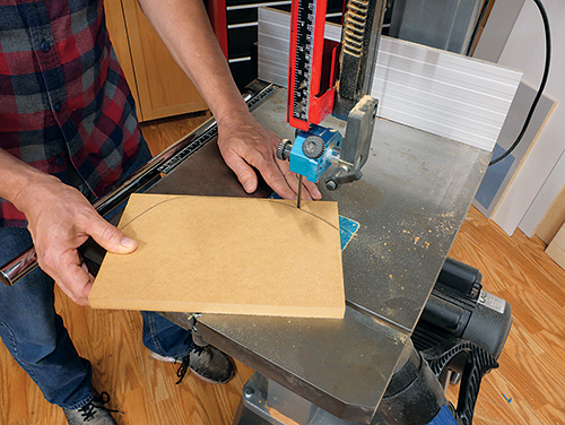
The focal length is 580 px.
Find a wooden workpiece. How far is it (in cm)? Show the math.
Location: (225, 258)
Edges: (105, 258), (340, 258)
Size in pixels = 340 − 105 = 235 px
Real size ≈ 30.0 cm
Depth = focal length × real size ÷ size in pixels = 580 × 30.0 ÷ 235 = 74.0 cm
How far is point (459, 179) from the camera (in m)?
0.918
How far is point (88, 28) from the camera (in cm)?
88.5
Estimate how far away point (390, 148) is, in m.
0.974
